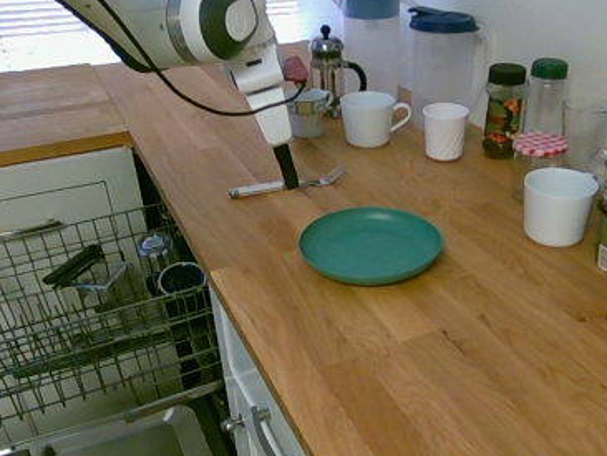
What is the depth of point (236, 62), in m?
0.876
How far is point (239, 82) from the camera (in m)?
0.852
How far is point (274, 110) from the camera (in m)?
0.871
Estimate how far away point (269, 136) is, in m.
0.887
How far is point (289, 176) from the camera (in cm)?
98.1
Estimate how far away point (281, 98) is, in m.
0.868
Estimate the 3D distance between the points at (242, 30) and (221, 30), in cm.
3.8
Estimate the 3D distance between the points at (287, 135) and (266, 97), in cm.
5.8
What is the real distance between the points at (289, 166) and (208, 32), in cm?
24.8
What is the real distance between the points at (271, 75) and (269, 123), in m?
0.063
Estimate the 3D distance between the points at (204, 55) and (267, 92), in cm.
10.3
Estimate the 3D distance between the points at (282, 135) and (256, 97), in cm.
6.1
